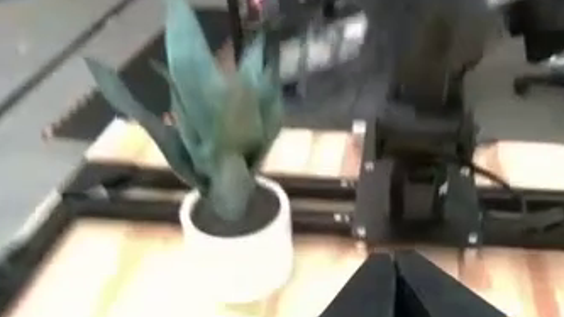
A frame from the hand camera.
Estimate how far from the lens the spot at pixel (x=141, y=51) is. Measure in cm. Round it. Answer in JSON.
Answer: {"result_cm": 305}
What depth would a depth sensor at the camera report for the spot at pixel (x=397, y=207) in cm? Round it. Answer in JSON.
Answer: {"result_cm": 53}
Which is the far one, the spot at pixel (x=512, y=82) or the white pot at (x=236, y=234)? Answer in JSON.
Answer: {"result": "spot at pixel (x=512, y=82)"}
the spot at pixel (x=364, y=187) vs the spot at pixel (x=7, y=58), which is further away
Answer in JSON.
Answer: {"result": "spot at pixel (x=7, y=58)"}
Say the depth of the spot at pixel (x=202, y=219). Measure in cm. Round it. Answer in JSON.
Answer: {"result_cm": 48}
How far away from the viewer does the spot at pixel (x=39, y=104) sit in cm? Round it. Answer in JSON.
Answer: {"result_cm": 267}
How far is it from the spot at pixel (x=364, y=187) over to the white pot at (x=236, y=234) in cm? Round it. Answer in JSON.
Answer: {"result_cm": 16}
